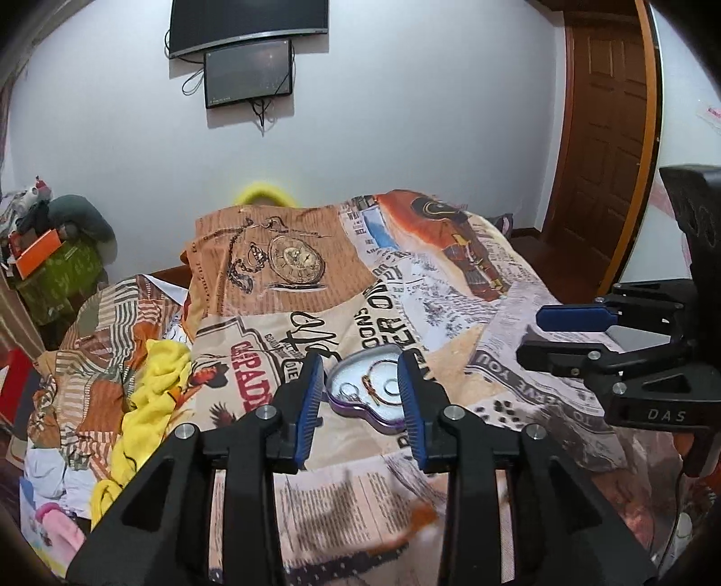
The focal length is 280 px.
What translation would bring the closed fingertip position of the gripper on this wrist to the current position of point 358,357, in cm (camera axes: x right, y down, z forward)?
(-0.3, 4.1, 17.5)

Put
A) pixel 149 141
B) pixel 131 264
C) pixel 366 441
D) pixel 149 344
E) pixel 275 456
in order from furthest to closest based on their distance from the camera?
1. pixel 131 264
2. pixel 149 141
3. pixel 149 344
4. pixel 366 441
5. pixel 275 456

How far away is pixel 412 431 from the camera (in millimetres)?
81

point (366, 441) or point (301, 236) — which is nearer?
point (366, 441)

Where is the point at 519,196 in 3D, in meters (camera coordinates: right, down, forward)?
(1.177, -0.700, 1.734)

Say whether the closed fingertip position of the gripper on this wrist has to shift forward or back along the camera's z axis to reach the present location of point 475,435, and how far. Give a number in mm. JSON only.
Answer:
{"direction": "back", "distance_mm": 63}

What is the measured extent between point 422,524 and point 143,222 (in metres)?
1.59

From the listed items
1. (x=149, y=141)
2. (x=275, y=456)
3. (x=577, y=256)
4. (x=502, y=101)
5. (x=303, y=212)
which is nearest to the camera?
(x=275, y=456)

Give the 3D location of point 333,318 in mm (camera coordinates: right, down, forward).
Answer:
(-46, 46, 455)

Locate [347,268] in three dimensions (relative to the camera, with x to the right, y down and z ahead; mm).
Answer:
(-31, -49, 609)

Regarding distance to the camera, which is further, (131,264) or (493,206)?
(493,206)

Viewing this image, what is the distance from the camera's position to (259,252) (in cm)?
52.7

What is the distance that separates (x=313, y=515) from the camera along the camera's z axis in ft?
0.59

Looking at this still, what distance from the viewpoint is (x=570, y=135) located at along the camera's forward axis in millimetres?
1308

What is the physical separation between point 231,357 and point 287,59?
1.19m

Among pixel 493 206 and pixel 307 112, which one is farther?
pixel 493 206

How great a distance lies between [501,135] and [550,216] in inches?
31.16

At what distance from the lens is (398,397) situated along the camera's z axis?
27.3 centimetres

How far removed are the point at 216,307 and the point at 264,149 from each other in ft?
3.24

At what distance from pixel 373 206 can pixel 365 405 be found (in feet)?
2.10

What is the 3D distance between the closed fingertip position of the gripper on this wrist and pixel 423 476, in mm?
165

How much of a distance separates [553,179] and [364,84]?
1564 mm

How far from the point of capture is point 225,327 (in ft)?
1.46

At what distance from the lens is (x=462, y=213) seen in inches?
27.96

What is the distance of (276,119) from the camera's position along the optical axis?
1.05 metres

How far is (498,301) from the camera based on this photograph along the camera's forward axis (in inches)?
16.48

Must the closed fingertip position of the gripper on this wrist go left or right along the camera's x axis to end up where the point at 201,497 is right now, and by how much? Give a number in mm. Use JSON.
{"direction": "left", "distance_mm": 42}
